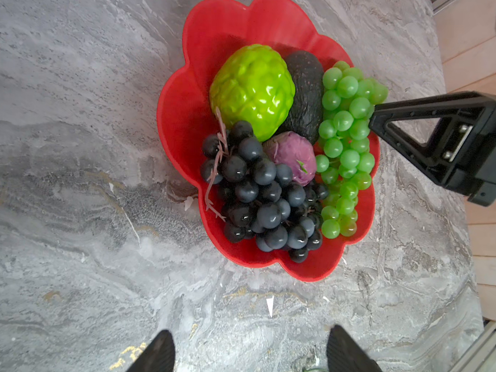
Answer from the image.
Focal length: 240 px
### Measuring distance in pixels from the image's bottom edge, which of the lime-green bumpy ball at column 253, row 89 or the purple-pink wrinkled ball at column 287, row 148 is closer?
A: the lime-green bumpy ball
B: the purple-pink wrinkled ball
B

### In top-left-origin pixel coordinates, is the y of the purple-pink wrinkled ball at column 287, row 148 minus the y of the lime-green bumpy ball at column 253, row 89 positive or negative?
A: negative
B: positive
B

